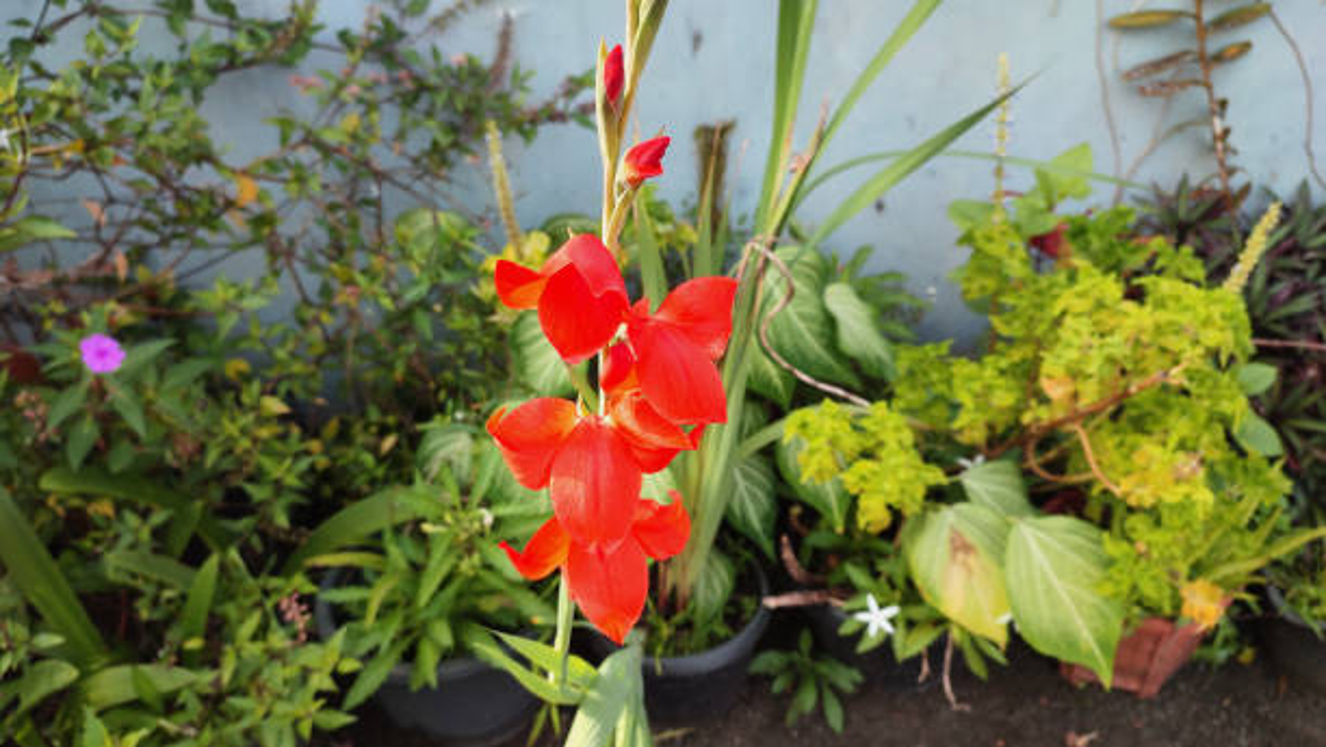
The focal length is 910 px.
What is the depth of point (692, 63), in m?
1.38
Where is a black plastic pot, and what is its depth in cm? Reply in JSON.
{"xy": [700, 674], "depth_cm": 116.2}
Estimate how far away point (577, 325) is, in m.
0.45
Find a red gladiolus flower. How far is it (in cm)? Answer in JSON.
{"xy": [586, 460], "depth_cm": 48.3}
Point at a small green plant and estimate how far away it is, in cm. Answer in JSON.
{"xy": [436, 566], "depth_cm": 101.6}
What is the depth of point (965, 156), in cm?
143.6
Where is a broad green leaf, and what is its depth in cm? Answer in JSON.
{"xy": [1062, 592], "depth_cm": 102.7}
